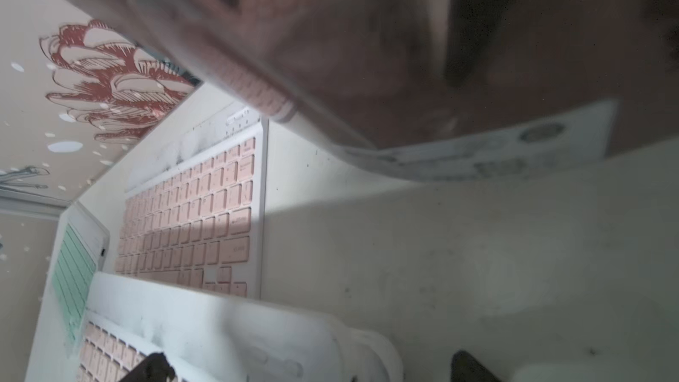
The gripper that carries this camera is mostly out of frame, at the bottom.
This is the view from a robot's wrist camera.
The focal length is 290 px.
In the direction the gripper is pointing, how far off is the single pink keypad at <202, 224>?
Something like 123 mm.
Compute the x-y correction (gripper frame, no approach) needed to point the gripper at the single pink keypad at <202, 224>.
The gripper should go 81 mm left and 22 mm down.
